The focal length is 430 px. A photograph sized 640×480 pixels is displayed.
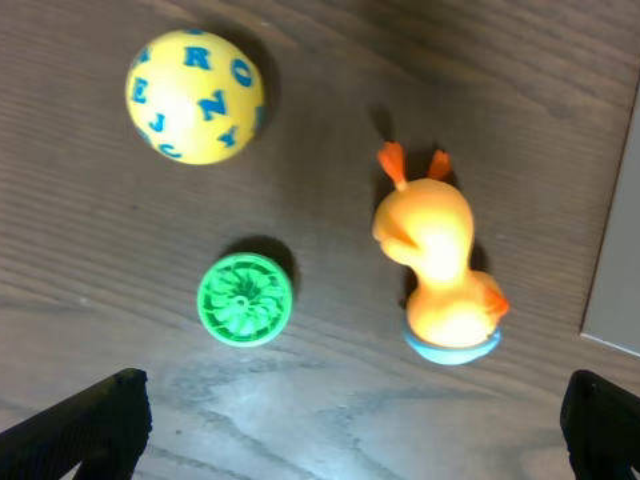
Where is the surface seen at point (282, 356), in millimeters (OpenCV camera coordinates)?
(-23, 71, 264)

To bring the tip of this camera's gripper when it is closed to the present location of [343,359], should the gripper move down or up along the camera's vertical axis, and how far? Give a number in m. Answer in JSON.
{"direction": "down", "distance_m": 0.039}

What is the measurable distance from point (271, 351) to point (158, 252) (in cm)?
8.9

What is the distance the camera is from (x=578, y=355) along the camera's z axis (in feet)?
0.87

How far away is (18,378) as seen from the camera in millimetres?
263

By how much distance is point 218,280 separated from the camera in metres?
0.24

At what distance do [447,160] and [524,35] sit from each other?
0.316 feet

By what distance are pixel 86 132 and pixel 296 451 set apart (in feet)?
0.75

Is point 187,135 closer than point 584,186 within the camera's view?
Yes

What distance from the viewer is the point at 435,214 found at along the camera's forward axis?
0.22 m

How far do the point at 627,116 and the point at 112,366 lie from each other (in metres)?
0.36

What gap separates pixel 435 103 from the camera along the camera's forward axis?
0.26 metres

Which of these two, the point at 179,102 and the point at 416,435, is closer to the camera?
the point at 179,102

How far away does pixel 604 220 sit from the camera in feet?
0.87

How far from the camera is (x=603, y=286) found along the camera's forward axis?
10.00 inches

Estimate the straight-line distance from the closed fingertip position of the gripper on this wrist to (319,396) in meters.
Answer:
0.18

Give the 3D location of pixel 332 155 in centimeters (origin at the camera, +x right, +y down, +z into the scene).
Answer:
(0.8, -5.1, 26.4)

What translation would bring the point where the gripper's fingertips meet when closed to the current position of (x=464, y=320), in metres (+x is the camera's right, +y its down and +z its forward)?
(0.069, 0.007, 0.122)

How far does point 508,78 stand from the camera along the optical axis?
264mm

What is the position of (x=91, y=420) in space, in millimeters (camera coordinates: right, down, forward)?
(-40, 32, 79)

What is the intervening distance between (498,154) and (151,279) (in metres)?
0.23

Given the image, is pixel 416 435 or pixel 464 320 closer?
pixel 464 320

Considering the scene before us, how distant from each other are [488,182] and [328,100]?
0.11 meters

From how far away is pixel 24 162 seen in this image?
10.31 inches

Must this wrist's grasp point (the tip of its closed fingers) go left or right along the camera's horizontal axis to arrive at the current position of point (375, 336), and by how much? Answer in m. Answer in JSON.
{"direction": "right", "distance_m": 0.029}
